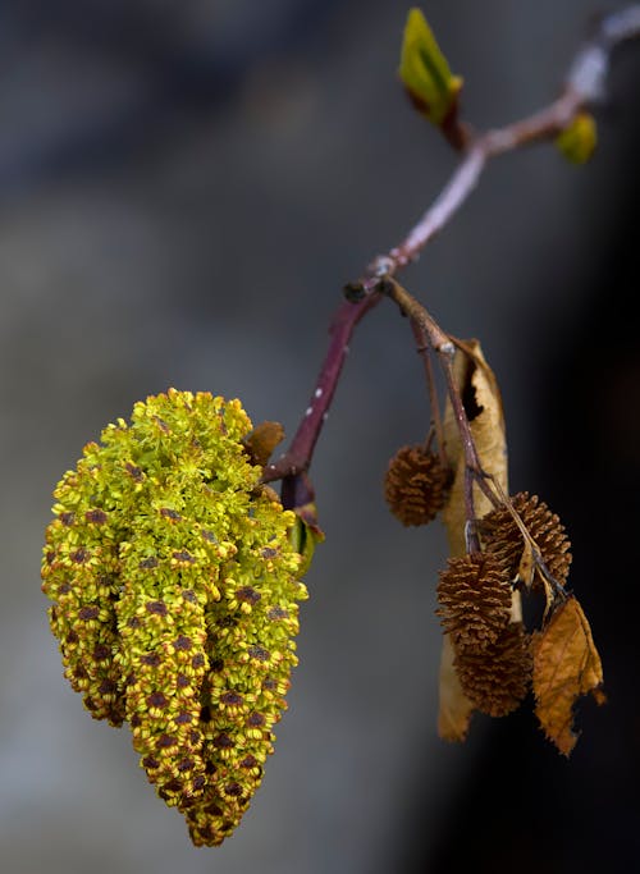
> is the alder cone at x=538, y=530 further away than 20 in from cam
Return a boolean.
False
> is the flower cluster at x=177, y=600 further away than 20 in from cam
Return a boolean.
False
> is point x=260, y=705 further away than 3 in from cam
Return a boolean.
True
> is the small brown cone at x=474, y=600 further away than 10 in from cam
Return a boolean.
False
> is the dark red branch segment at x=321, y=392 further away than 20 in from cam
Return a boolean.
False
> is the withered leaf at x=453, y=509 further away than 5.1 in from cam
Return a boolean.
True
